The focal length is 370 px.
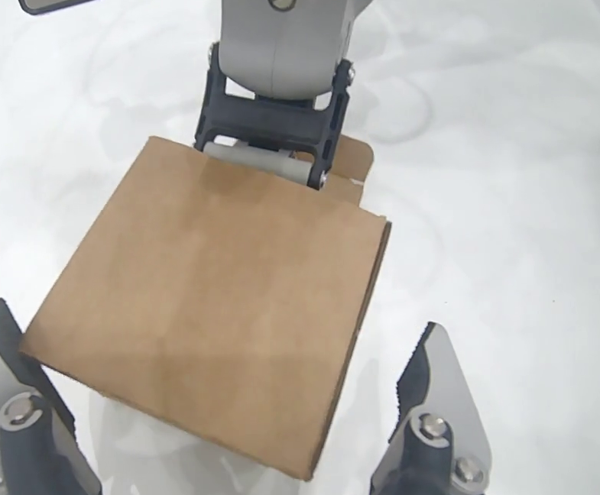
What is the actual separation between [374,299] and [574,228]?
5.68 inches

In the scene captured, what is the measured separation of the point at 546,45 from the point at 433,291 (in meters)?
0.276

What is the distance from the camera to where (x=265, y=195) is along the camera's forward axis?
11.2 cm

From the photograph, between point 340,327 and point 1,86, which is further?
point 1,86

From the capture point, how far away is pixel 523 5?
38.2cm

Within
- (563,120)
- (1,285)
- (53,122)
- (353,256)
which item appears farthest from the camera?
(563,120)

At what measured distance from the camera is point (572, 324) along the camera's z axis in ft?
0.695

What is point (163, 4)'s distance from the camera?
0.298 metres

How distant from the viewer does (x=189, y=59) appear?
26.8 centimetres

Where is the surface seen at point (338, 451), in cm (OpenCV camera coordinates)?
(1.8, 8.8, 15.2)

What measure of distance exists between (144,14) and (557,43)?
343 millimetres

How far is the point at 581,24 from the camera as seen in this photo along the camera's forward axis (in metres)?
0.384

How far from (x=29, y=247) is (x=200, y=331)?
0.150 m

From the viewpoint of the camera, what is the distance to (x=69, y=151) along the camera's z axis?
0.212 meters

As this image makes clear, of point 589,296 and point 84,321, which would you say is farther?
point 589,296

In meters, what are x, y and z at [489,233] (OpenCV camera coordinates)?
(0.109, -0.007, 0.234)

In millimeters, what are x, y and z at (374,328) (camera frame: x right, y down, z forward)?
(37, 41, 187)

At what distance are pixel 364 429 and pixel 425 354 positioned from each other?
0.071m

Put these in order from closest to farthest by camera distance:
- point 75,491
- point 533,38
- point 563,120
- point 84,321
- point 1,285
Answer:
point 75,491
point 84,321
point 1,285
point 563,120
point 533,38

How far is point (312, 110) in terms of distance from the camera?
0.131 metres

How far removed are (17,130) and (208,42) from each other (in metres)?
0.148

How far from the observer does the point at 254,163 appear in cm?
13.0

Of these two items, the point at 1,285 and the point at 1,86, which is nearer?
the point at 1,285
